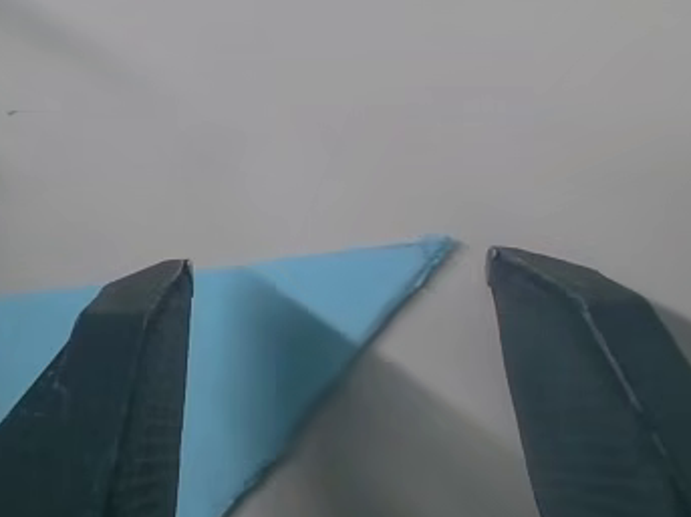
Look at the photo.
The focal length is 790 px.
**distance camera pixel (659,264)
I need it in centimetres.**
about 10.4 cm

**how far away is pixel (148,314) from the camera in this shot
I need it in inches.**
about 3.0 in

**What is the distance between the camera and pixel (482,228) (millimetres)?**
about 113 mm

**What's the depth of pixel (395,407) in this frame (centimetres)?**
about 10.9 cm

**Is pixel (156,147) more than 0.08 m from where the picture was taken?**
yes

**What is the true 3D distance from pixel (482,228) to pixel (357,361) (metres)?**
about 0.026 m

